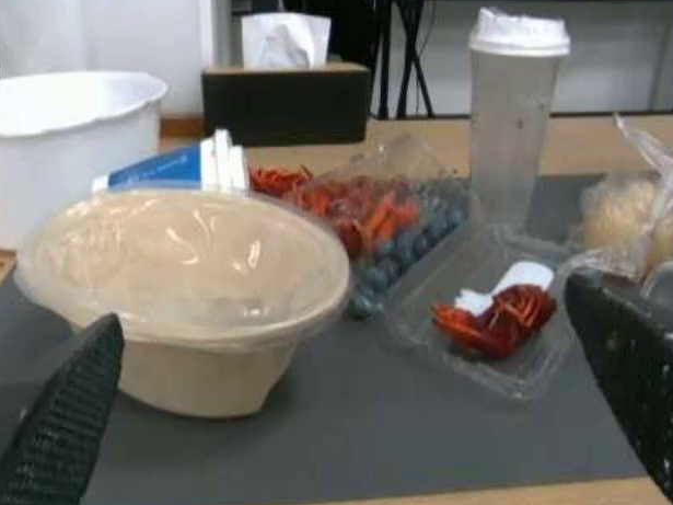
Tell me which of the spot at pixel (452, 104) and the spot at pixel (497, 245) sits nearer to the lens.
a) the spot at pixel (497, 245) b) the spot at pixel (452, 104)
a) the spot at pixel (497, 245)
Please report the distance between the lens and the spot at pixel (163, 104).
a) 122.5 cm b) 78.0 cm
b) 78.0 cm
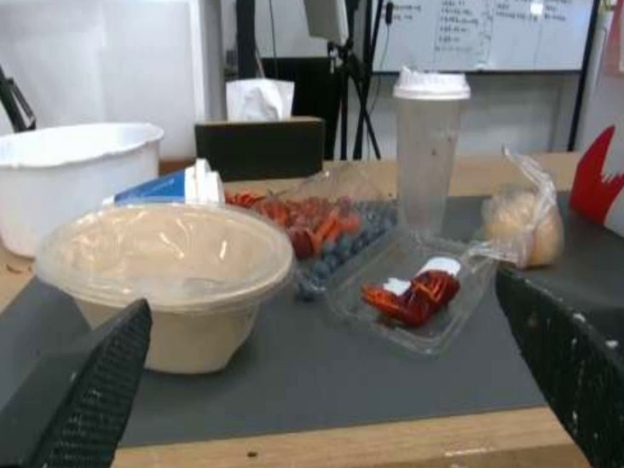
Tell me which of the spot at pixel (505, 448) and the spot at pixel (248, 103) sits nearer to the lens.
a) the spot at pixel (248, 103) b) the spot at pixel (505, 448)
b) the spot at pixel (505, 448)
Please report the distance between the lens and the spot at pixel (62, 326).
a) 35.5 cm b) 12.7 cm c) 21.2 cm d) 59.3 cm
a) 35.5 cm
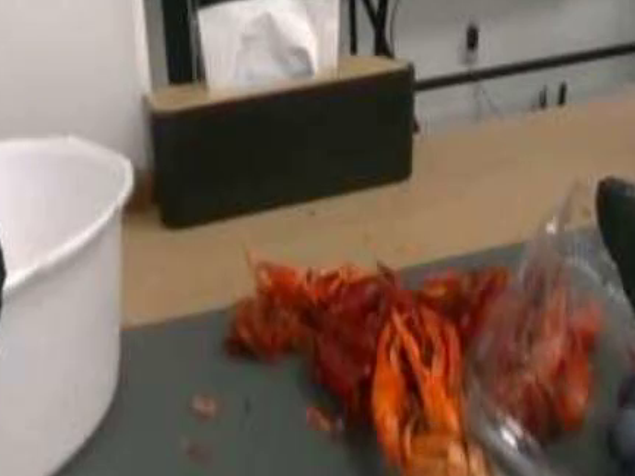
Tell me which of the spot at pixel (30, 95) and the spot at pixel (101, 384) sits nearer to the lens.
a) the spot at pixel (30, 95) b) the spot at pixel (101, 384)
b) the spot at pixel (101, 384)
Please report the distance between the lens and the spot at pixel (380, 418).
a) 33.7 cm b) 20.7 cm
a) 33.7 cm
